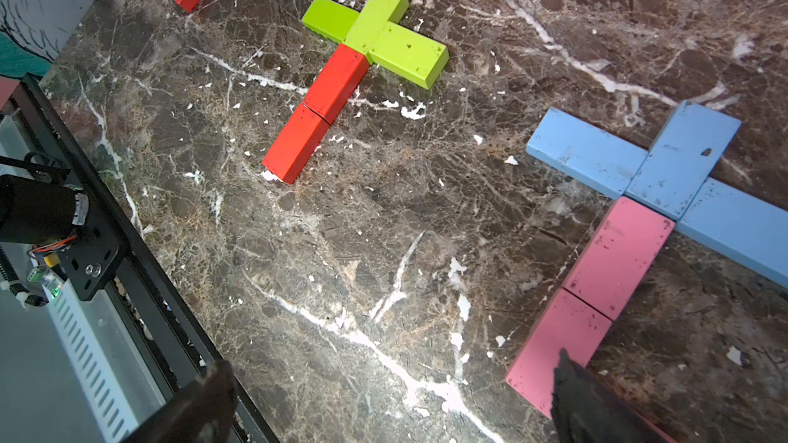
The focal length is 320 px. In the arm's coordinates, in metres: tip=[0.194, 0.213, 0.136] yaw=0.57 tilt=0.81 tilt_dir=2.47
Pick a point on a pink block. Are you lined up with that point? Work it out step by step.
Pink block: at (619, 254)
Spot straight below the gripper: (454, 333)
Error right in the picture ≈ 0.096 m
Error up in the picture ≈ 0.044 m
Picture right, in the arm's axes = (cos(yaw), sin(yaw)) = (cos(0.57), sin(0.57)) = (0.842, 0.540)
Picture up, in the arm's axes = (-sin(yaw), cos(yaw)) = (-0.540, 0.842)
Move = error right * picture right + error up * picture up = 0.096 * (0.842, 0.540) + 0.044 * (-0.540, 0.842) = (0.057, 0.089) m
New position = tip + move = (0.194, 0.213) + (0.057, 0.089) = (0.251, 0.302) m
Length of the move = sqrt(0.057^2 + 0.089^2) = 0.106 m
Lined up (within 0.02 m)? 0.106 >= 0.02, so no
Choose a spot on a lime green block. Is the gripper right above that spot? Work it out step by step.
Lime green block: at (406, 53)
Spot straight below the gripper: (454, 333)
Error right in the picture ≈ -0.025 m
Error up in the picture ≈ 0.197 m
Picture right, in the arm's axes = (cos(yaw), sin(yaw)) = (cos(0.57), sin(0.57)) = (0.842, 0.540)
Picture up, in the arm's axes = (-sin(yaw), cos(yaw)) = (-0.540, 0.842)
Move = error right * picture right + error up * picture up = -0.025 * (0.842, 0.540) + 0.197 * (-0.540, 0.842) = (-0.127, 0.152) m
New position = tip + move = (0.194, 0.213) + (-0.127, 0.152) = (0.067, 0.365) m
Length of the move = sqrt((-0.127)^2 + 0.152^2) = 0.198 m
Lined up (within 0.02 m)? 0.198 >= 0.02, so no
